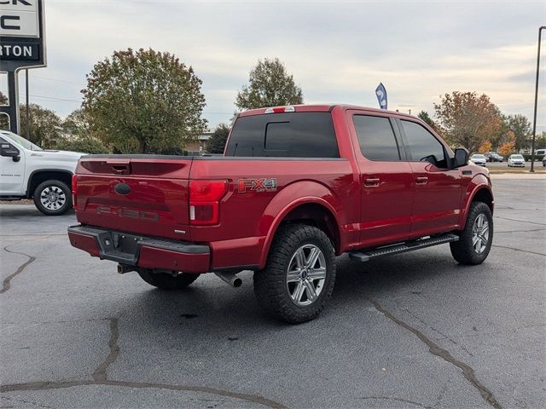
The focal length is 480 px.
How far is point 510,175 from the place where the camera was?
3192 centimetres

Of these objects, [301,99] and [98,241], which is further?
[301,99]

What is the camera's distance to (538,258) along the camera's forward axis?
6.88 metres

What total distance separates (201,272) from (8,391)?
1.44 m

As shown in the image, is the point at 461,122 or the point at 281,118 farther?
the point at 461,122

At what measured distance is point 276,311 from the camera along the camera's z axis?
158 inches

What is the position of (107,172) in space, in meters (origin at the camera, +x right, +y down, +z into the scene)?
(-1.45, -0.28, 4.19)

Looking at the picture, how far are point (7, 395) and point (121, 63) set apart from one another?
2707 centimetres

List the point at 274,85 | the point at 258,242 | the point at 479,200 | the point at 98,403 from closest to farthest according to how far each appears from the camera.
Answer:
1. the point at 98,403
2. the point at 258,242
3. the point at 479,200
4. the point at 274,85

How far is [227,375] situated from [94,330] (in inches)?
58.0

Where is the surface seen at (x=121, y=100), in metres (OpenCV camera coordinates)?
(-8.52, -5.88, 26.81)

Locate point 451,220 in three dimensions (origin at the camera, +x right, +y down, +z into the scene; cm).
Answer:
(225, 20, 598)

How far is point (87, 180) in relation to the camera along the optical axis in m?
4.38

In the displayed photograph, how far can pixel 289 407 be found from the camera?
2.85 metres

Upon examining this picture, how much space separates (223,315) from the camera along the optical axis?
446cm

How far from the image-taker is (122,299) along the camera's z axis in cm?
491

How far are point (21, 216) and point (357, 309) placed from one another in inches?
371

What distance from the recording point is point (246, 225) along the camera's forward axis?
12.3ft

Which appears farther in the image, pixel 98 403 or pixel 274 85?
pixel 274 85

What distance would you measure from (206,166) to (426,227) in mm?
3169

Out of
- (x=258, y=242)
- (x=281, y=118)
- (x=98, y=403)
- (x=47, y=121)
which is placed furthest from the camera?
(x=47, y=121)

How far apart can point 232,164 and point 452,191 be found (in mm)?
3411

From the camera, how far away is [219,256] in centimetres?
362
